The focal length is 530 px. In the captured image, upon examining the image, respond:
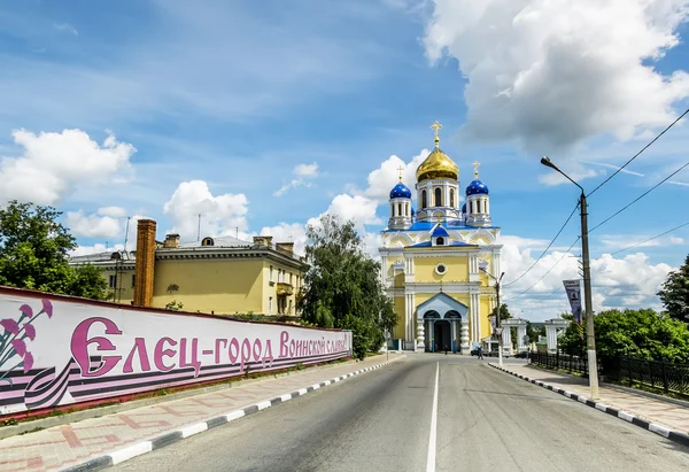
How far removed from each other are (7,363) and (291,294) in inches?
1493

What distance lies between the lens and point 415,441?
8.25m

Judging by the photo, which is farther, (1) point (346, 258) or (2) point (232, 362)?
(1) point (346, 258)

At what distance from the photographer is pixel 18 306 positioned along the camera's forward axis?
28.0 ft

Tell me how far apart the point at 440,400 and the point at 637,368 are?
7.15 metres

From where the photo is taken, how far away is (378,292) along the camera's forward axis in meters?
47.0

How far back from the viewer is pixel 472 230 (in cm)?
7775

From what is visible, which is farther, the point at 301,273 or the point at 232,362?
the point at 301,273

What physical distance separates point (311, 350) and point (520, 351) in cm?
4555

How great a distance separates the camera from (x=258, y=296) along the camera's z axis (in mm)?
41375

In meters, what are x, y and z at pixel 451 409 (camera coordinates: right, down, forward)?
(2.53, 4.08, 12.47)

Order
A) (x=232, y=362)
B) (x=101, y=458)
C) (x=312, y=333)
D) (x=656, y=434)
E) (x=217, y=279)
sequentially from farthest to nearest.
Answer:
1. (x=217, y=279)
2. (x=312, y=333)
3. (x=232, y=362)
4. (x=656, y=434)
5. (x=101, y=458)

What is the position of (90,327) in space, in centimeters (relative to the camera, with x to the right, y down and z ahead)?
(-492, 178, 1024)

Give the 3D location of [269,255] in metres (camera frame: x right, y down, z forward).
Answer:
(-6.01, 1.56, 42.38)

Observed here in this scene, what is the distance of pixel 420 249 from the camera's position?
68500 millimetres

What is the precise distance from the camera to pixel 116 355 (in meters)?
11.0

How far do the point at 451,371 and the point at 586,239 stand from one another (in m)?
15.2

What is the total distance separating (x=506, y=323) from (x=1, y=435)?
210 feet

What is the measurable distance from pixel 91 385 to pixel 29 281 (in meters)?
24.6

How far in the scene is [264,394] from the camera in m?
14.6

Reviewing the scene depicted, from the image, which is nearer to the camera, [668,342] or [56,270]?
[668,342]

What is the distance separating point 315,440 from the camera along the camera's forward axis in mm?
8234

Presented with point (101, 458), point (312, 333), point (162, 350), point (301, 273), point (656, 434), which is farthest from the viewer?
point (301, 273)
